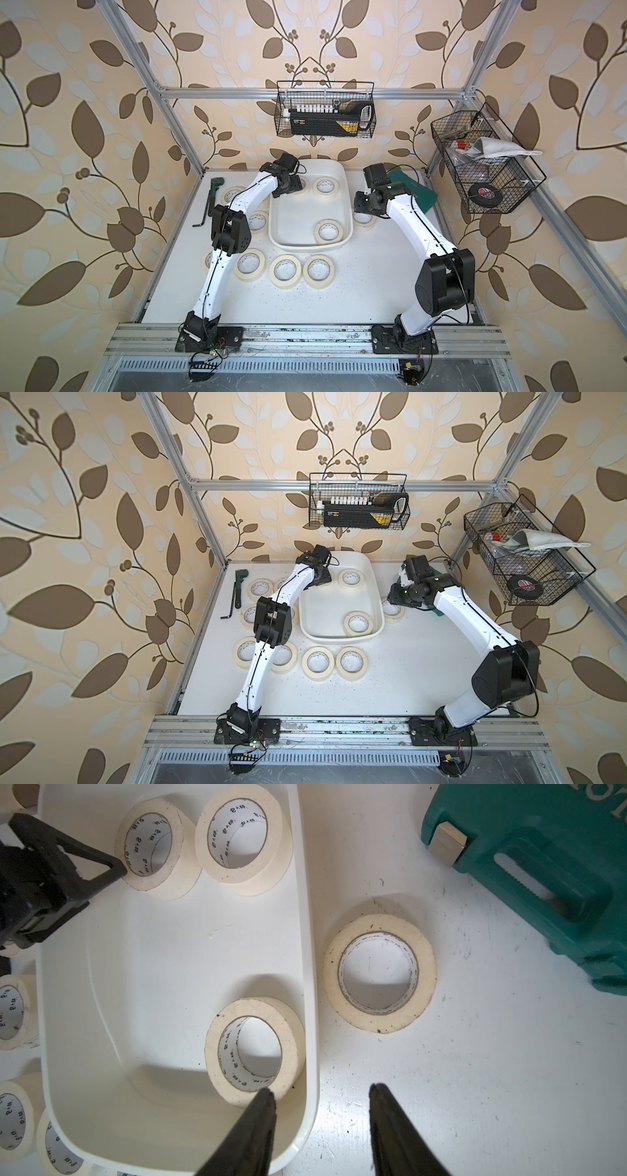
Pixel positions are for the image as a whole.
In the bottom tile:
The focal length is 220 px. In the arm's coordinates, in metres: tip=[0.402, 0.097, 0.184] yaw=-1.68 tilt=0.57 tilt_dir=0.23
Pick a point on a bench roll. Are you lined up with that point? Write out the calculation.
Bench roll: at (380, 1022)
Going straight down, the gripper lands at: (347, 1032)
Offset right in the picture ≈ 0.035 m
Offset up in the picture ≈ 0.017 m
Picture right, in the arm's axes = (cos(yaw), sin(yaw)) = (cos(-1.68), sin(-1.68)) = (-0.109, -0.994)
Picture up, in the arm's axes = (-sin(yaw), cos(yaw)) = (0.994, -0.109)
Move = offset right × picture right + offset up × picture up = 0.035 × (-0.109, -0.994) + 0.017 × (0.994, -0.109) = (0.013, -0.037) m
New position = tip + move = (0.402, 0.097) + (0.013, -0.037) = (0.415, 0.060) m
Distance to move = √(0.013² + (-0.037)²) = 0.039 m
Lined up (within 0.02 m)? 0.039 ≥ 0.02, so no
